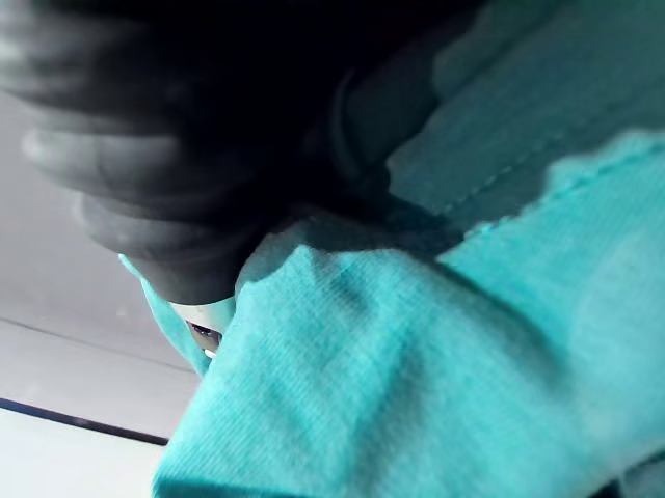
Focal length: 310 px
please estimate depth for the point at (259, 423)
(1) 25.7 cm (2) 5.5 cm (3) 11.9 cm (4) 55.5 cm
2

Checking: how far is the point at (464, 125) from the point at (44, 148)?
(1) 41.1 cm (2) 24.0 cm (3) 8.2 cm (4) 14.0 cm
3

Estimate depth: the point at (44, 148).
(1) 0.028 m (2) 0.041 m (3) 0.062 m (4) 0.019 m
3

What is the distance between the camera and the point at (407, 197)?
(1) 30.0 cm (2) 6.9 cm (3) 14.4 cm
2

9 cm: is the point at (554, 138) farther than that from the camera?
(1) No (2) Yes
1

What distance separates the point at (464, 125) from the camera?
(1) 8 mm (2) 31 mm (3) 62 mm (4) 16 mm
3

